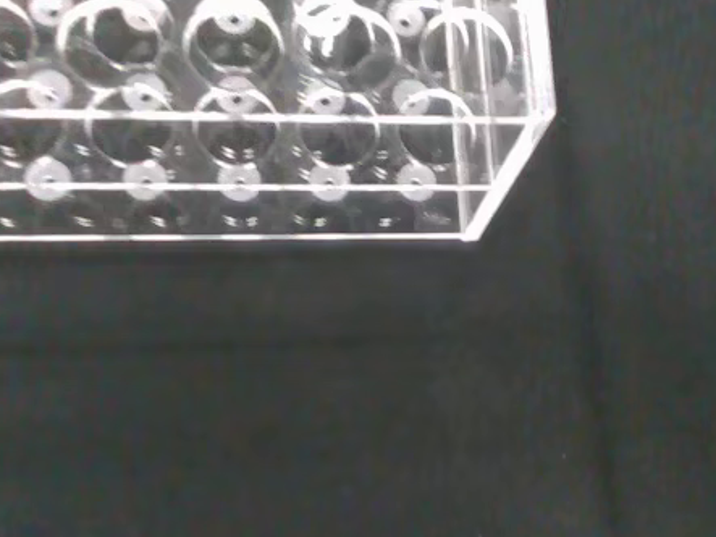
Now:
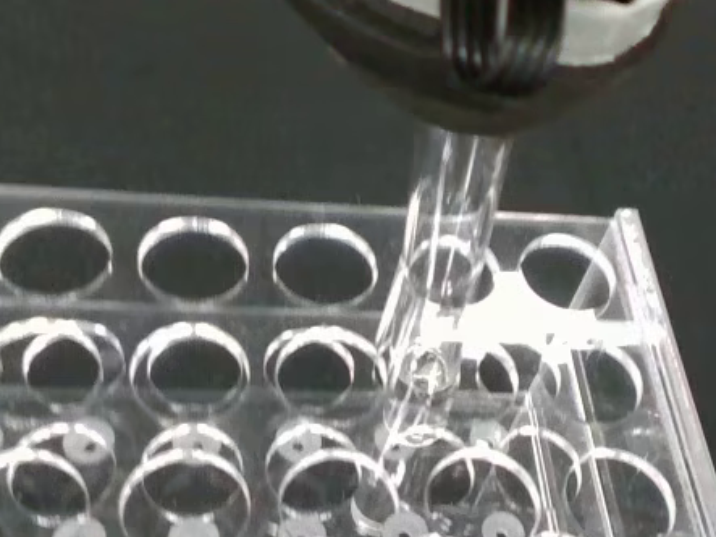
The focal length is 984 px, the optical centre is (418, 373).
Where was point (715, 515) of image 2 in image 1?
[539, 58]
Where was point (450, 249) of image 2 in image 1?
out of view
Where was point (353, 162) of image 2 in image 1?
out of view
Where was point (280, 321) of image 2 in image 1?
out of view
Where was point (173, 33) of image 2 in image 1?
out of view
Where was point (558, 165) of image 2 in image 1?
out of view
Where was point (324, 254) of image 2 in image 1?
out of view
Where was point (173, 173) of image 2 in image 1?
out of view
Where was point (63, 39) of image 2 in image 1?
out of view
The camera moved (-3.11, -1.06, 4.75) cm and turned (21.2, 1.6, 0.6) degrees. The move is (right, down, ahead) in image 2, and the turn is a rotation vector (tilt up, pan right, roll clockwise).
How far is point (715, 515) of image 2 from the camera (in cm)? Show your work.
In image 1: (539, 58)
Lens distortion: small
Without the rotation = (539, 58) rotated by (-21.2, -1.6, -0.6) degrees = (505, 432)
Shift in x = 505 - 715 = -210 px
Pixels from centre = 505 - 418 = 87 px
Depth = (focal length * move right - pixels from centre * move ahead) / shift = (984 * (-3.11) - 87 * 4.75) / (-210) = (-3060.24 - 413.25) / (-210) = -3473.49 / (-210) = 16.5 cm
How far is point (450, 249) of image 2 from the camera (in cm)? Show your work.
In image 1: out of view, so can't triangulate
Depth by eye: about 18.0 cm
